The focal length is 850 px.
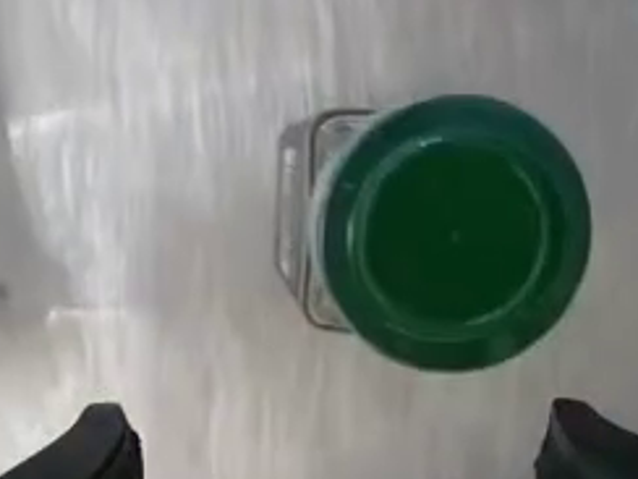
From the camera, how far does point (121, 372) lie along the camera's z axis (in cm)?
23.4

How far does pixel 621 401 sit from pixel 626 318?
0.99 inches

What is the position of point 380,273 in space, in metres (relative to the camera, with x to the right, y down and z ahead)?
(0.009, 0.005, 0.126)

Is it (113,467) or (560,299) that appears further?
(560,299)

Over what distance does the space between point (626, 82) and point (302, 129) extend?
0.092 meters

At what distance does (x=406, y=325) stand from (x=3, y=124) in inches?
5.66

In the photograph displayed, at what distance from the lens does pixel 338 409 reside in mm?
243

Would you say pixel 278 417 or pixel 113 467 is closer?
pixel 113 467

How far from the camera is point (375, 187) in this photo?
126 mm

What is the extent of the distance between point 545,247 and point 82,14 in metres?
0.148

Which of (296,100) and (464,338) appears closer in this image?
(464,338)

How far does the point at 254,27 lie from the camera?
0.757 ft

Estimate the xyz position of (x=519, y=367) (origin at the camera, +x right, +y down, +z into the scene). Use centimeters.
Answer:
(5.8, 3.8, 24.9)

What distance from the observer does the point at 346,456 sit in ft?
0.804

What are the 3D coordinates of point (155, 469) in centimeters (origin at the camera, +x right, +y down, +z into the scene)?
(-4.7, 6.7, 23.8)

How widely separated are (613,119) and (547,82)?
22 mm

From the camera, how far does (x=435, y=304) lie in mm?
127

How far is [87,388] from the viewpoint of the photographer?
233 millimetres

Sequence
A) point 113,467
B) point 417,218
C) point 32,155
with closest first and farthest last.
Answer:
1. point 113,467
2. point 417,218
3. point 32,155

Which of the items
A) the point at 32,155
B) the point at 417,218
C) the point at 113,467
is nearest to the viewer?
the point at 113,467

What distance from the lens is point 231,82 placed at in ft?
0.758

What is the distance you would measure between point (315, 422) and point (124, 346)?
59 mm

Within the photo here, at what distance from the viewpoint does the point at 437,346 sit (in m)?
0.129
